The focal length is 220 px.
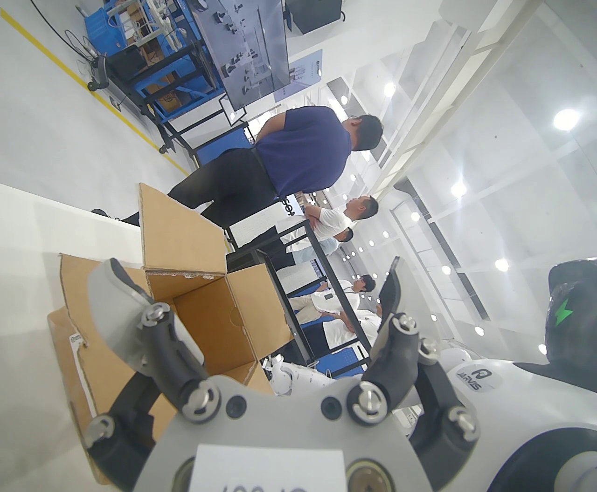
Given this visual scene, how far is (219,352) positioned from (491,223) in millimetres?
5797

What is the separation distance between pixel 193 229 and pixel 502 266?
6.08 m

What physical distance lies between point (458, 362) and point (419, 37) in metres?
5.11

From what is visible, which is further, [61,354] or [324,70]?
[324,70]

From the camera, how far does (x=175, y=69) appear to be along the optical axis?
2261mm

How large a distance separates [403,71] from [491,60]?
147.9 centimetres

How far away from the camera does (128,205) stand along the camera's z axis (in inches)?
60.83

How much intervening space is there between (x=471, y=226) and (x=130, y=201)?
6.04 metres

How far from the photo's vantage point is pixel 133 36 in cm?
207.9

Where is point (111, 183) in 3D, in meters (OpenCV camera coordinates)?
(-1.170, -0.445, 1.451)

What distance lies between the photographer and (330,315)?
285.5 cm

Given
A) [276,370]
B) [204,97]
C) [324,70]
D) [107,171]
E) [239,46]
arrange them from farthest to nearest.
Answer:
[324,70] > [204,97] > [239,46] > [107,171] > [276,370]

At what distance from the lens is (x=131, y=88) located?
203.3 centimetres

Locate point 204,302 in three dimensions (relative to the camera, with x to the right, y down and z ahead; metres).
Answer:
(-0.203, 0.133, 0.561)

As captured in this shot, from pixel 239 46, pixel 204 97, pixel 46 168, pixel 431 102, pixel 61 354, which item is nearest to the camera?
pixel 61 354

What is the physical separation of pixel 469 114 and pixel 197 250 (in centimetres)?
585.6

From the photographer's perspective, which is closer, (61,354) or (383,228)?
(61,354)

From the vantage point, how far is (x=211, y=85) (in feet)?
7.79

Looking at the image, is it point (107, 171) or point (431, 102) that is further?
point (431, 102)

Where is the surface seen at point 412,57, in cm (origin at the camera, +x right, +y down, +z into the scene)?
(243.2, -370.2, 401.6)

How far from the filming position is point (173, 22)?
7.042 feet

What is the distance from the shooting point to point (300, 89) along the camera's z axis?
3526mm

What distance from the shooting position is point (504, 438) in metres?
0.29
